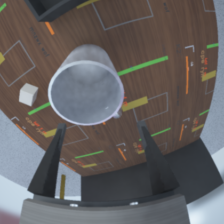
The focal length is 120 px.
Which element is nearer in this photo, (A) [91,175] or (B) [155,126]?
(B) [155,126]

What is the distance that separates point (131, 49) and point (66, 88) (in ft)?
0.447

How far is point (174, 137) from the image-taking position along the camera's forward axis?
422 mm

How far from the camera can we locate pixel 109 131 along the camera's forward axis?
13.31 inches

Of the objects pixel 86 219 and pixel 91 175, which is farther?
pixel 91 175

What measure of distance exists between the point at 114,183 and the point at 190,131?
0.399m

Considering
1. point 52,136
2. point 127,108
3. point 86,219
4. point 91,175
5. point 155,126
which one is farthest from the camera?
point 91,175

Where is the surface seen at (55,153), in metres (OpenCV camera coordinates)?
(-0.048, 0.036, 0.091)

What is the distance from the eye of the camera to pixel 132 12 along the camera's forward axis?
0.155 m

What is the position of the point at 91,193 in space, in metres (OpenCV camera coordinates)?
(-0.089, 0.393, 0.479)

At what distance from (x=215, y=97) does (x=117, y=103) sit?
1.796 meters

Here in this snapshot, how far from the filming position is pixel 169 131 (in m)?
0.389

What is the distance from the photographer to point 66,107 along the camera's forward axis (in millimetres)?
154

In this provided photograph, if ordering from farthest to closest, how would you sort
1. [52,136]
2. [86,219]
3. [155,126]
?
[155,126], [52,136], [86,219]

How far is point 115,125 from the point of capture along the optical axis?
32.7 cm

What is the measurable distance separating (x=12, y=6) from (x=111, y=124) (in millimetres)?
362

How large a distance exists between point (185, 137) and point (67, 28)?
54.7cm

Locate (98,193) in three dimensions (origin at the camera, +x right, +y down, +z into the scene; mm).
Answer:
(-52, 381, 473)

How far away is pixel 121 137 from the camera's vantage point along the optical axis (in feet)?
1.200

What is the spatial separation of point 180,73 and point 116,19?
186 millimetres

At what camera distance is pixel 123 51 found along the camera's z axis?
0.203 meters

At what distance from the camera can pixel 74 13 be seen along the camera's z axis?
0.144m

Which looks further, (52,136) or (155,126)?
(155,126)
